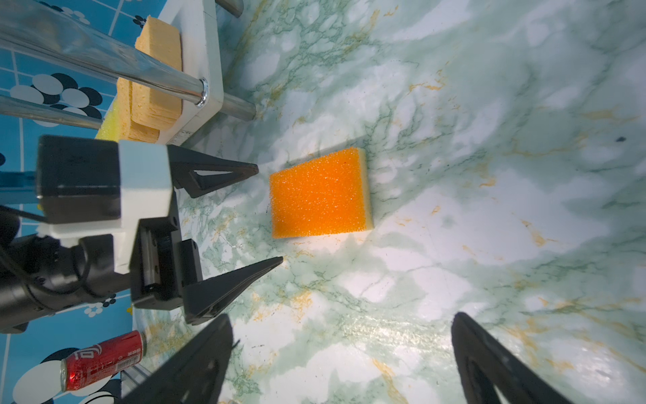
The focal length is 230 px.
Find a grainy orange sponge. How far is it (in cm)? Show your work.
Position in the image: (319, 192)
Opposite edges: (314, 159), (323, 234)
Size in pixels = √((323 − 314)² + (234 − 159)²) = 76 px
Physical size ≈ 6.7 cm
Distance = focal length × physical size / size in pixels = 230 × 6.7 / 76 = 20.3 cm
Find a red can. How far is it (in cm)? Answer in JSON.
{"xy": [97, 362], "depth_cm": 44.3}
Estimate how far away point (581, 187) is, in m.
0.13
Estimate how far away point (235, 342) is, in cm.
31.4
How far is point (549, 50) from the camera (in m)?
0.14
